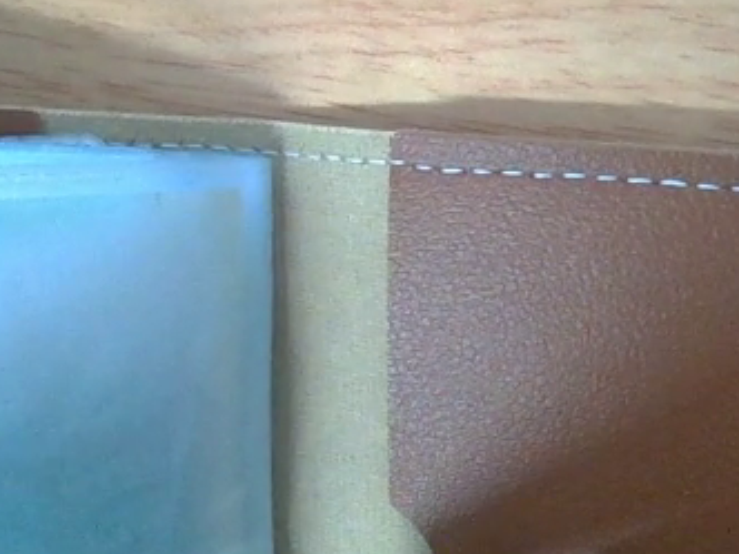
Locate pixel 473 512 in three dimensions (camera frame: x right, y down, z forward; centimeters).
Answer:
(1.2, 2.6, 9.5)

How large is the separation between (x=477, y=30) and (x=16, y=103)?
0.062 m

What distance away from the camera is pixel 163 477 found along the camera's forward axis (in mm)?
93

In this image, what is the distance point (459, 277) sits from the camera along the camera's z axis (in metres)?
0.092

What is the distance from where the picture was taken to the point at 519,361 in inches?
3.55

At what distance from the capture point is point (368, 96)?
9.6 centimetres

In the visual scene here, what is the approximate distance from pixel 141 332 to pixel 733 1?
0.064 m

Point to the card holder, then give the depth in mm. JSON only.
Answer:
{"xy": [713, 408], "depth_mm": 82}

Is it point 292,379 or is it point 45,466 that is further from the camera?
point 292,379

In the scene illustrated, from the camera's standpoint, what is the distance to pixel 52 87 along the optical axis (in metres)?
0.115

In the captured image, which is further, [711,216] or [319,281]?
[319,281]

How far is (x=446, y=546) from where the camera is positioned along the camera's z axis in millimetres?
98

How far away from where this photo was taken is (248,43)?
10.2cm

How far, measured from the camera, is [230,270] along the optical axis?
0.096 meters

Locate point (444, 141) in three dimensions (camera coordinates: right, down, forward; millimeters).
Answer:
(8, -14, 91)

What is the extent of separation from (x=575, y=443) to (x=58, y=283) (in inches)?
2.06

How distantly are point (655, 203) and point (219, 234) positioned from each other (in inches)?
1.76
